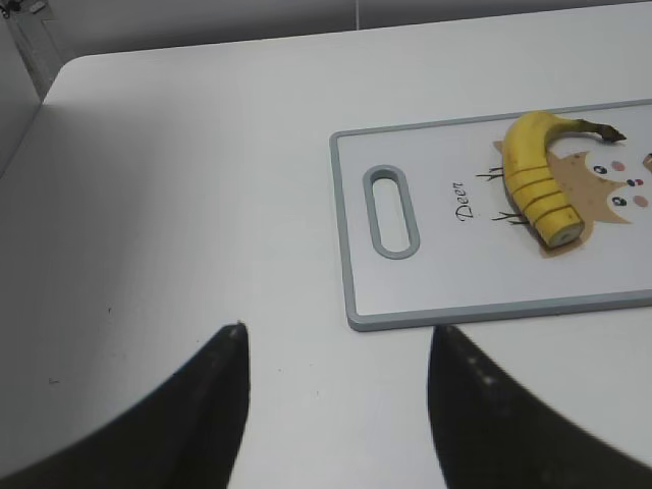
Query: If you stood in front of the camera facing into its lens, which hand would be on the side of the banana located at (533, 187): right or left?
Result: left
Query: During a right-to-left gripper sweep in the camera's view, is the banana located at (533, 187) reached after or before the gripper's present spot?
Result: before
